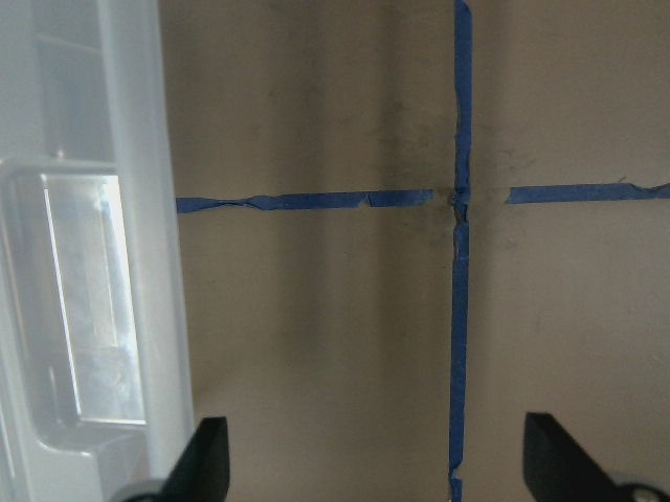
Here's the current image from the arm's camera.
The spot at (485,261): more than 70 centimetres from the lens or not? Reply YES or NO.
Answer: NO
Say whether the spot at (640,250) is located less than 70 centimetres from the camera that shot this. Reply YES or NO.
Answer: YES
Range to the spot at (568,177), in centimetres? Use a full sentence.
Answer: The range from the camera to the spot at (568,177) is 29.5 centimetres.
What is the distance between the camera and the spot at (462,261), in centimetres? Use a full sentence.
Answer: Looking through the camera, the spot at (462,261) is about 31.2 centimetres away.
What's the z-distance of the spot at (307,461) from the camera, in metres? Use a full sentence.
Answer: The spot at (307,461) has a depth from the camera of 0.355 metres.
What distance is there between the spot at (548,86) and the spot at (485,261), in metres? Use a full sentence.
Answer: The estimated distance from the spot at (485,261) to the spot at (548,86) is 0.111 metres.
